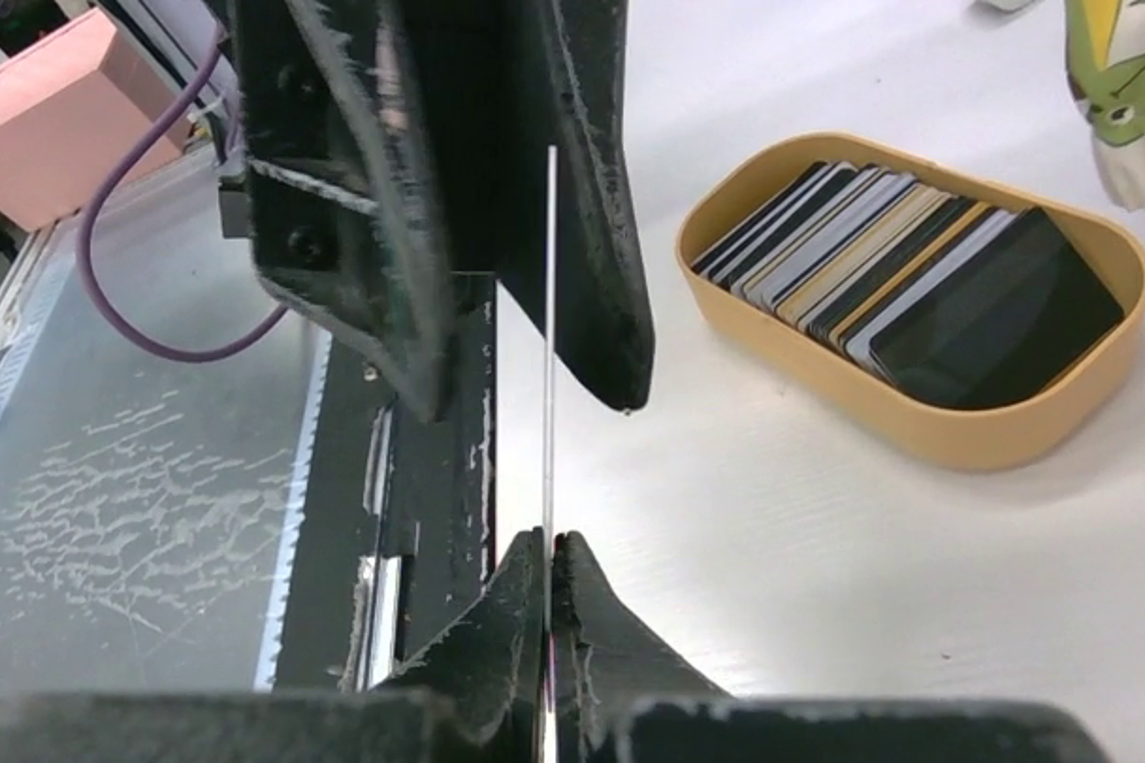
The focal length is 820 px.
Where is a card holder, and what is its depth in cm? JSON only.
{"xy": [976, 432], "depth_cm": 27.8}
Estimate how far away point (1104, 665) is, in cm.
25.3
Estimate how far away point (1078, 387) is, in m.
0.27
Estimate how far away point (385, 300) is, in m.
0.13
